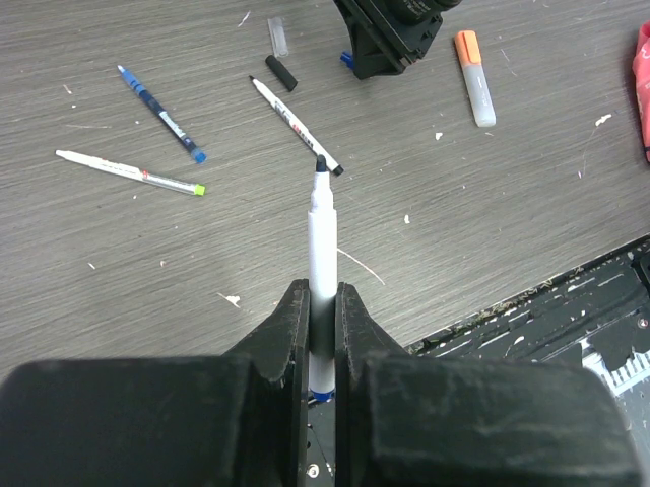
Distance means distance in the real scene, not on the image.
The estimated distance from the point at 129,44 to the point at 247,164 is 6.4 inches.
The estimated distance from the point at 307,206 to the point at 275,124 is 3.5 inches.
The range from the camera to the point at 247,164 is 15.1 inches.
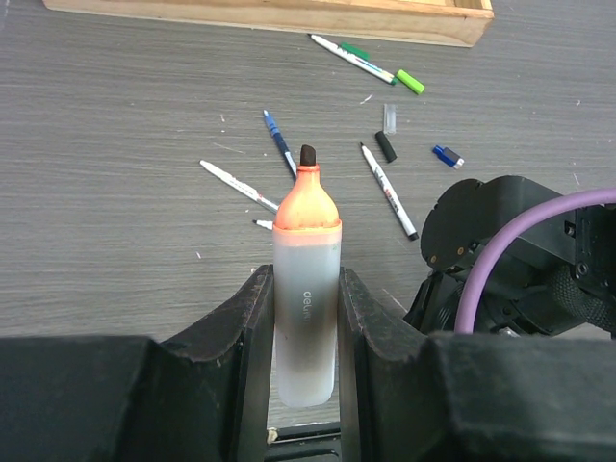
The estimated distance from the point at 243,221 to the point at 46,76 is 10.8 inches.
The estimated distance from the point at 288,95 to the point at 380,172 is 5.9 inches.
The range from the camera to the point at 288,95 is 18.3 inches.
